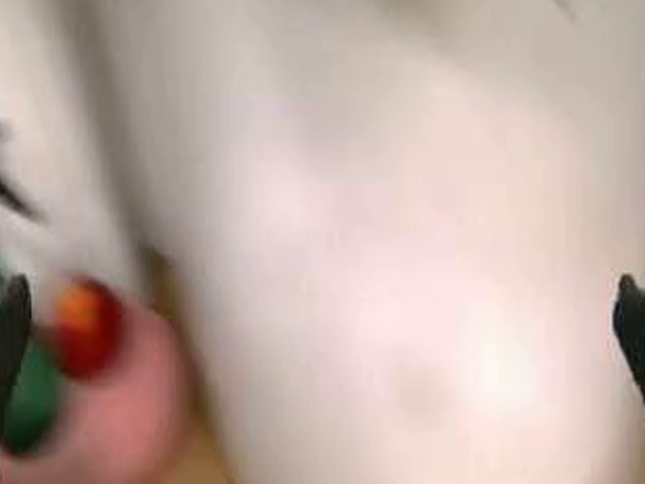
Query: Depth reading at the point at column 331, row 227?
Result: Around 36.5 cm
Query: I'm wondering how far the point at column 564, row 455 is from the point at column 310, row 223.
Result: Around 20.4 cm
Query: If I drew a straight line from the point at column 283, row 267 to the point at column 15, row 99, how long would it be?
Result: Around 35.4 cm
